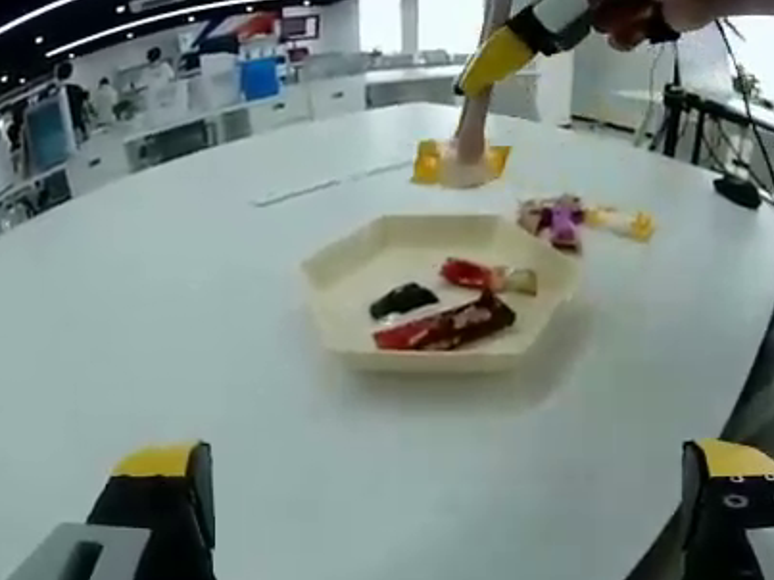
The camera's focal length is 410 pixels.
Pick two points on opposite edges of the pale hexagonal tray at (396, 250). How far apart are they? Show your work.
Physical size ≈ 21.1 cm
Edges: (310, 293), (573, 293)
Size in the image = 573 - 310 = 263 px
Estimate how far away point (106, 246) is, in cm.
44.9
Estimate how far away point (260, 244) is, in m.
0.428
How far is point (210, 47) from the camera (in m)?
4.613
